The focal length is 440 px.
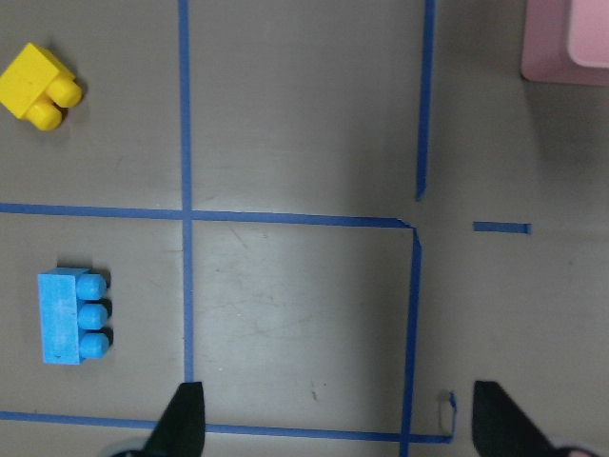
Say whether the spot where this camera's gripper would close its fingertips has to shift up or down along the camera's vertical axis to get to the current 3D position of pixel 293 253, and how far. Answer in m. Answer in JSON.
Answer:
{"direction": "up", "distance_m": 0.033}

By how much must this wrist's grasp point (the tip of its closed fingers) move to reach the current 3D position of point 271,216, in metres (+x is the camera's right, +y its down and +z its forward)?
(-0.049, -0.072, 0.300)

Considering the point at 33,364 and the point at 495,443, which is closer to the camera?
the point at 495,443

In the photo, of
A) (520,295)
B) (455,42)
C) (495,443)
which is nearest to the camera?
(495,443)

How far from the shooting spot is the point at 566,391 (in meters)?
0.480

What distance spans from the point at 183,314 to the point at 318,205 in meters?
0.188

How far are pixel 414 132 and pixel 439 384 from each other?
0.271m

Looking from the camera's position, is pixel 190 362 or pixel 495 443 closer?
pixel 495 443

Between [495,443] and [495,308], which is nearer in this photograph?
[495,443]

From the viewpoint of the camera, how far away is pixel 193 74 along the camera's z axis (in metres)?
0.442

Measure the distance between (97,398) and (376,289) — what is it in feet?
1.092

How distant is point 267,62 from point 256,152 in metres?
0.089

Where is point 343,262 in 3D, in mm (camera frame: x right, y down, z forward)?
(39, 34, 466)

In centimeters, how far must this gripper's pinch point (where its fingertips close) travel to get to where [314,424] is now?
36.7

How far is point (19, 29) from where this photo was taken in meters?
0.438

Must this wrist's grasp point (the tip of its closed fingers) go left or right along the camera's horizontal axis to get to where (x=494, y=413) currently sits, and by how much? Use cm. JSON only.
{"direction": "right", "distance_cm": 4.2}

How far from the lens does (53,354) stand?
0.455 meters

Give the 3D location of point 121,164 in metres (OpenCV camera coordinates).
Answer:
(-0.191, -0.068, 0.455)

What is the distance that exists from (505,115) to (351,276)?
22.5 centimetres

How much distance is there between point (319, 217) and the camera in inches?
18.09

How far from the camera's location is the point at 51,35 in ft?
1.438

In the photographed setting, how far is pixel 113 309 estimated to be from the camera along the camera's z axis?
0.478 m

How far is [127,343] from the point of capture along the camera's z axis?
0.483 meters

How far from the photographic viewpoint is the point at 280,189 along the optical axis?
1.497 feet

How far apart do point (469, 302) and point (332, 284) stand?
14.7 centimetres

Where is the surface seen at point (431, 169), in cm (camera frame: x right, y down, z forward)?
(12.7, -6.2, 45.1)

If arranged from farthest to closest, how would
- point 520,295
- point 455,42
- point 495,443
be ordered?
1. point 520,295
2. point 455,42
3. point 495,443
